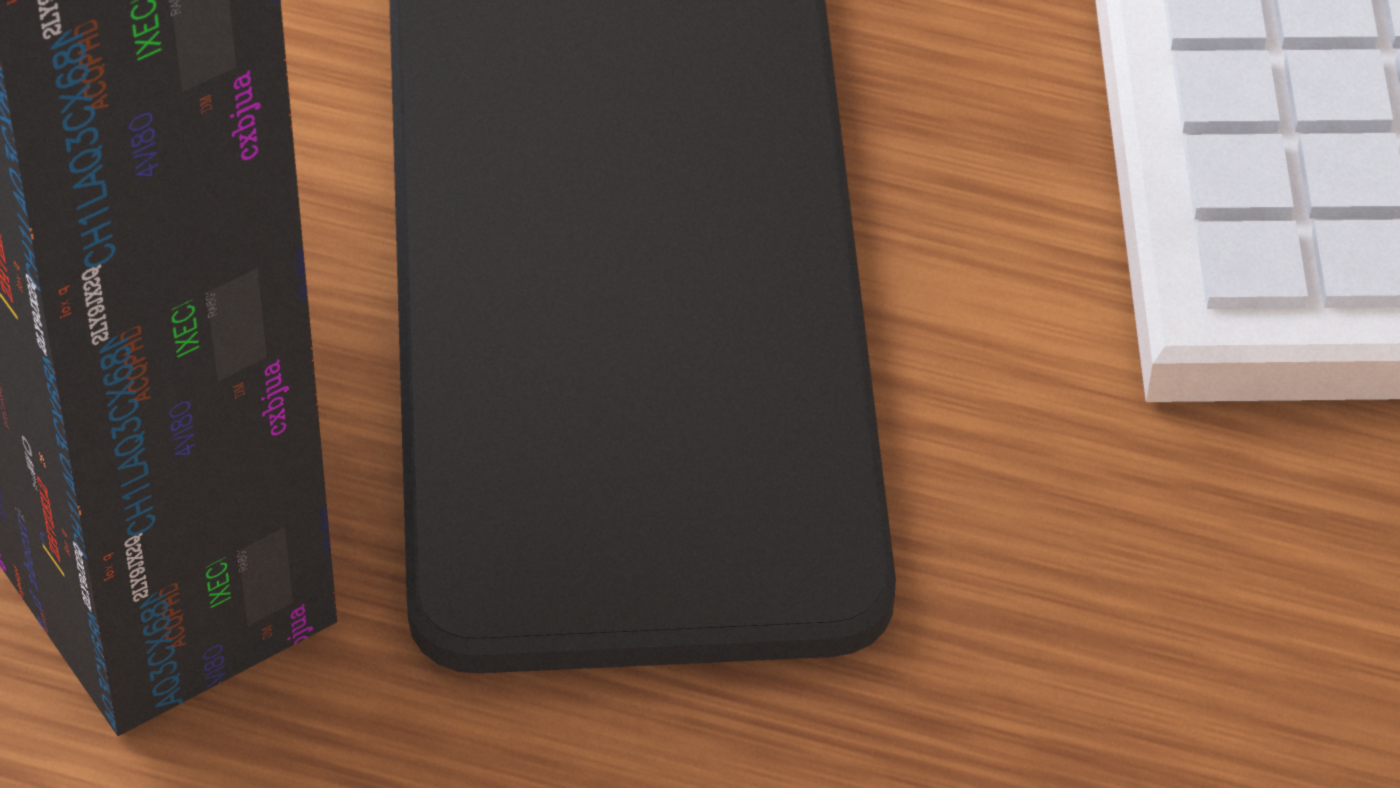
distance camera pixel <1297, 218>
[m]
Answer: 0.657 m
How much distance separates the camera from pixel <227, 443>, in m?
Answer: 0.570 m
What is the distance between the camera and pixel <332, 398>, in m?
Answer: 0.648 m
